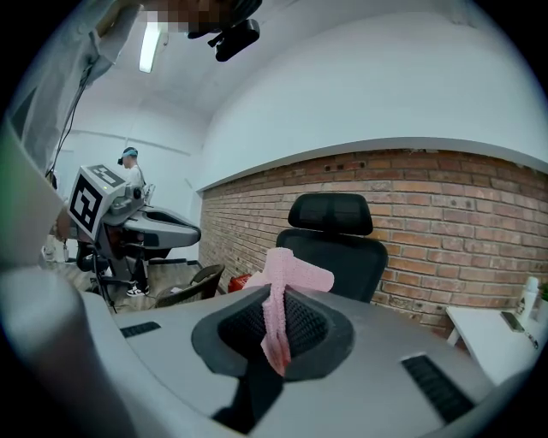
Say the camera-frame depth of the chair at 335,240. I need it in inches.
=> 23.9 inches
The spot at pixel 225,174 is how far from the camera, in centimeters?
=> 142.2 centimeters
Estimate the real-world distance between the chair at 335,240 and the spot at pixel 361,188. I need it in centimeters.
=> 32.6 centimeters
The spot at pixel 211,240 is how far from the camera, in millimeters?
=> 1896 millimeters
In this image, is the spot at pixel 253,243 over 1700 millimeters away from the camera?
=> nope
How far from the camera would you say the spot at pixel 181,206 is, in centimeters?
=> 227.7 centimeters
